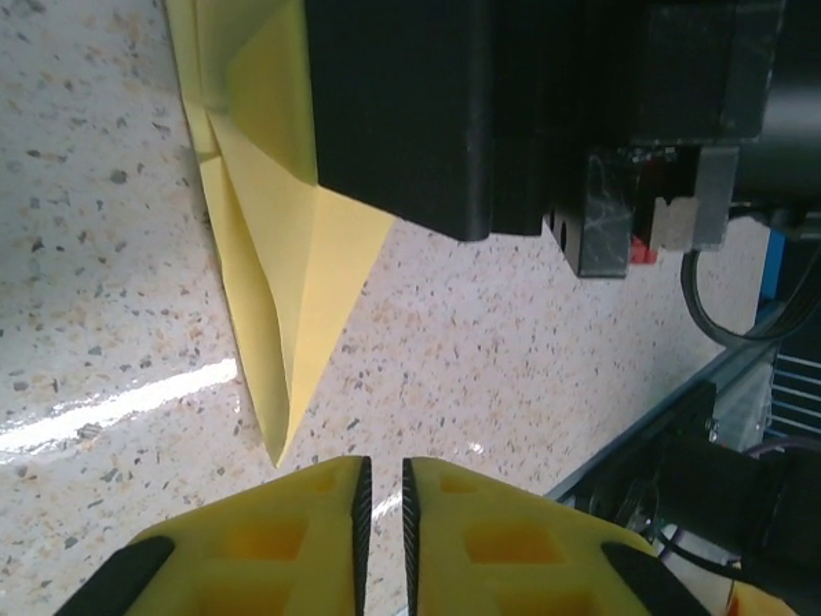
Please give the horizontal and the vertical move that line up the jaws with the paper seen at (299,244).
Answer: Left by 2.7 centimetres, up by 1.1 centimetres.
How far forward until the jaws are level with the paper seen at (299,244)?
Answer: 8.0 centimetres.
